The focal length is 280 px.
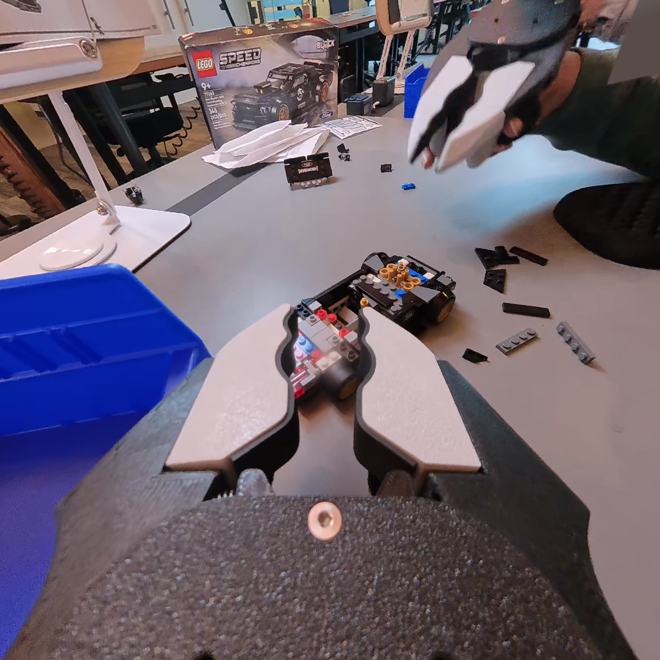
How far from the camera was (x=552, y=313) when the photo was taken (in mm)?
216

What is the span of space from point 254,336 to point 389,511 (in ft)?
0.24

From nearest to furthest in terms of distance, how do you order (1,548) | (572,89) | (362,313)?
(362,313) < (1,548) < (572,89)

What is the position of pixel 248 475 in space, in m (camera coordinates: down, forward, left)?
(0.031, 0.059, 0.017)

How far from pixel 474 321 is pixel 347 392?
120 mm

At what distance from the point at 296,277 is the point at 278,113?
1.496 ft

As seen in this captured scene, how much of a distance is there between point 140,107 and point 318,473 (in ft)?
8.73

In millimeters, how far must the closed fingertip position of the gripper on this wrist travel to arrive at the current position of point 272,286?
135

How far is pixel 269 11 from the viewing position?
14.989ft

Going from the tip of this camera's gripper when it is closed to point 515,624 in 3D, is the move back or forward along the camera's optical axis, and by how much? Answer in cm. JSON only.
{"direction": "back", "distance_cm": 10.5}

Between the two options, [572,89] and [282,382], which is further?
[572,89]

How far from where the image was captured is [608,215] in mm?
263

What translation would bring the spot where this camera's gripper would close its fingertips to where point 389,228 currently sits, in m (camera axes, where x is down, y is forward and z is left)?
(-0.106, 0.170, -0.069)

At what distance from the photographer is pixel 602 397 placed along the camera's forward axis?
0.17 metres

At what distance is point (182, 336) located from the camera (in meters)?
0.15

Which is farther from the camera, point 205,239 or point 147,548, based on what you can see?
point 205,239

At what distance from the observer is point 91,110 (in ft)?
4.58

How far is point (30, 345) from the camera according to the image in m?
0.14

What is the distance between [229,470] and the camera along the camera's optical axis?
61 millimetres

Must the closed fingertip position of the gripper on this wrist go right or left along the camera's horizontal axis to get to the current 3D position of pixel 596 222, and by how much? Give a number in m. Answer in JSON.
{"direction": "right", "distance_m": 0.251}

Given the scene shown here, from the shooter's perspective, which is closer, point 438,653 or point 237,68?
point 438,653

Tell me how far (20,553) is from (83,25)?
37.3 centimetres

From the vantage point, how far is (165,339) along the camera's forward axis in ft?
0.49

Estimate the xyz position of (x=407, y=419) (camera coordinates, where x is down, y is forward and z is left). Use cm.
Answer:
(2.3, 7.3, -2.0)

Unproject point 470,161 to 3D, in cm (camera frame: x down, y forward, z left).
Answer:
(-14.6, 24.0, -12.1)

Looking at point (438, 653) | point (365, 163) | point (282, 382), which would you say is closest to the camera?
point (438, 653)

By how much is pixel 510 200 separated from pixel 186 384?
0.40m
